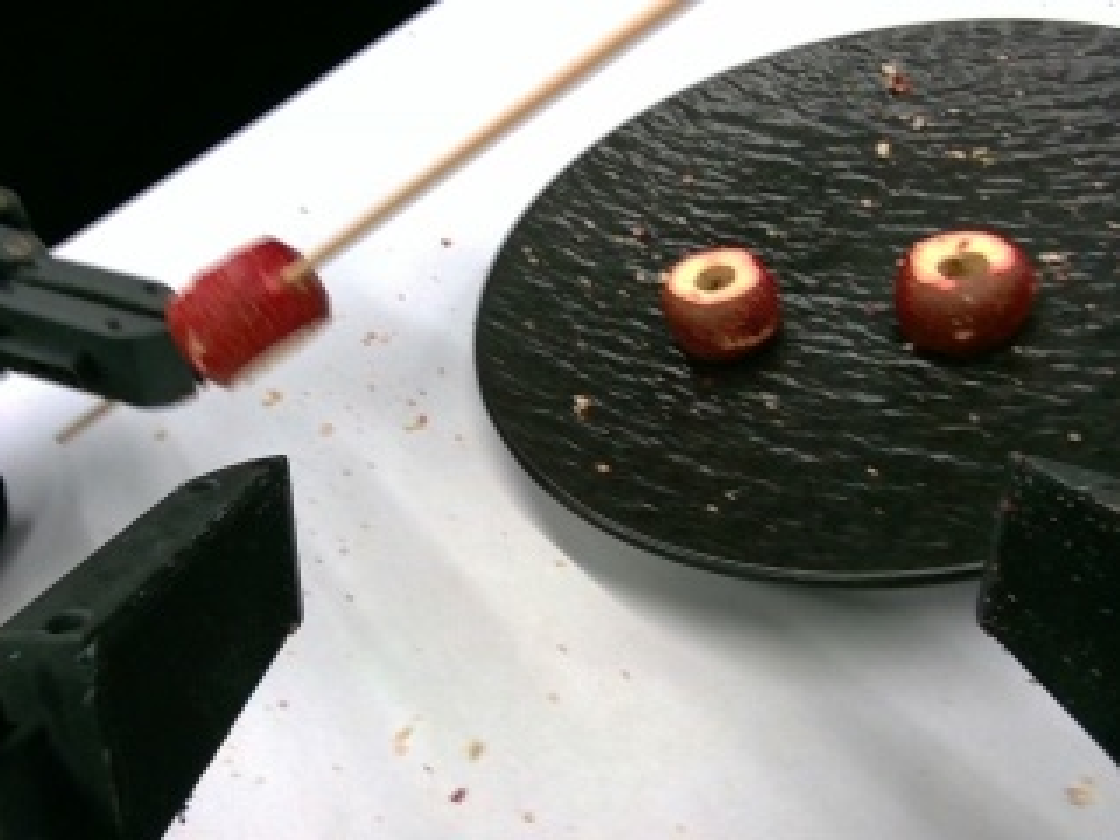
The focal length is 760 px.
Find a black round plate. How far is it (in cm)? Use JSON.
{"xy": [799, 463], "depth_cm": 17.0}
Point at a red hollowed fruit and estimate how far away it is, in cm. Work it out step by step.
Position in the image: (722, 306)
Edges: (663, 304), (778, 304)
Span in pixels = 778 - 663 = 115 px
Physical span ≈ 2.9 cm
Distance from the camera = focal length × physical span / span in pixels = 760 × 2.9 / 115 = 19.2 cm
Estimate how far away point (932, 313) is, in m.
0.173
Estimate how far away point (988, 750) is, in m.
0.135
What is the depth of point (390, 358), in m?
0.272
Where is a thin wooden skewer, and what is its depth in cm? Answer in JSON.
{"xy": [295, 274], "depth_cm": 14.7}
